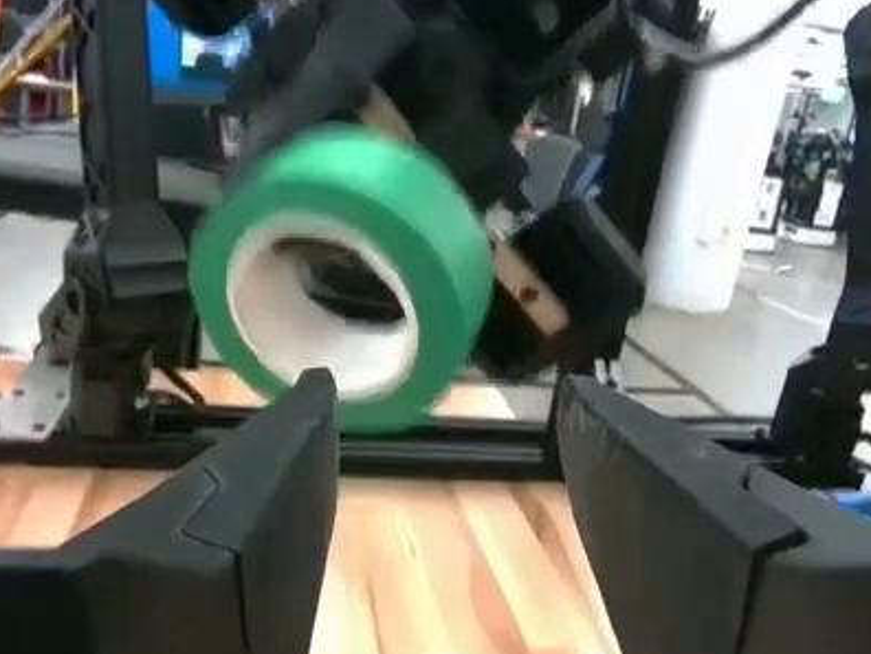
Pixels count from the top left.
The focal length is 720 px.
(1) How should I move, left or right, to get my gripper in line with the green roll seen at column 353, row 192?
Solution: left
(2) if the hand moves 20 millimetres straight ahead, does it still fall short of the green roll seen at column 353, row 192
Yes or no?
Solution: yes
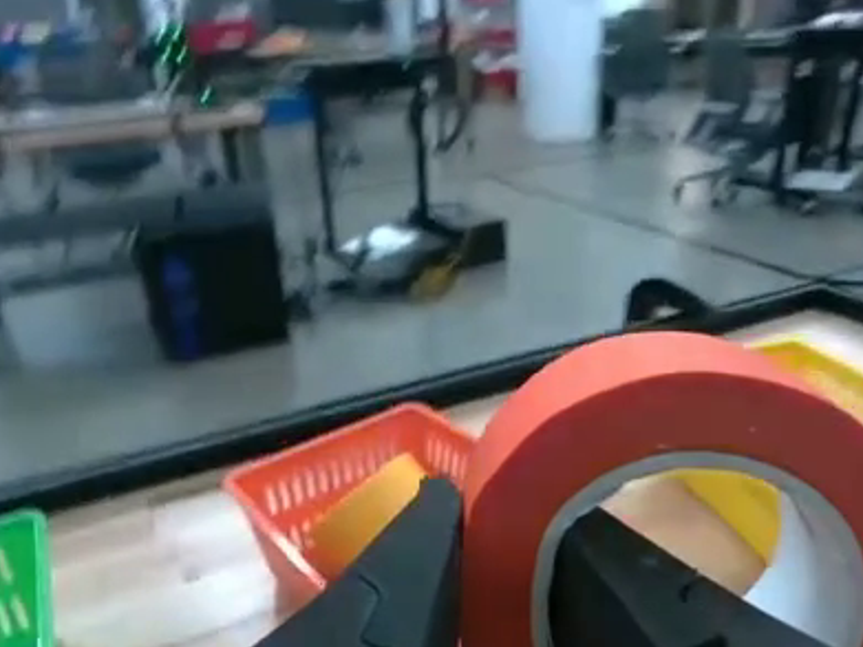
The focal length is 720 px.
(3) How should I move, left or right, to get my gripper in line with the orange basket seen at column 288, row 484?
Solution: left
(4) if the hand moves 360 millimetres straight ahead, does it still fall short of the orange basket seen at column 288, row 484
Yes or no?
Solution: no
